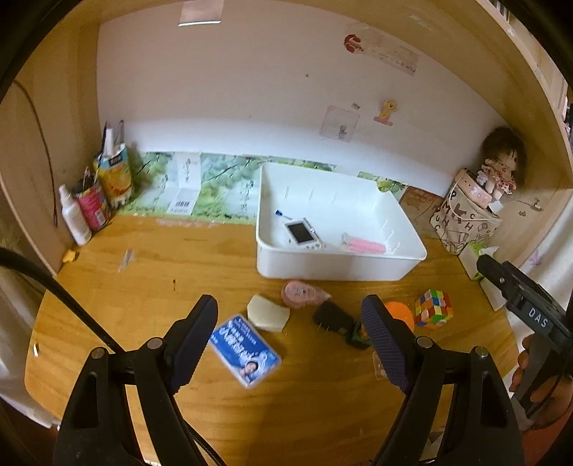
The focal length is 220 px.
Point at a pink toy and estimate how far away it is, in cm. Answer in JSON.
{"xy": [303, 292], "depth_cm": 32.8}
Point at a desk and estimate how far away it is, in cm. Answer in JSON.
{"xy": [143, 272], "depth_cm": 30.7}
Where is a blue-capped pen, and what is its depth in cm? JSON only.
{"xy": [281, 214], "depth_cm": 46.1}
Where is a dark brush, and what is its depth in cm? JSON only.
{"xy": [333, 317], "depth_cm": 30.0}
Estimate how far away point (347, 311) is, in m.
0.336
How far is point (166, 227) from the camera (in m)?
0.384
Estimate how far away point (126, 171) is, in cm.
35.9
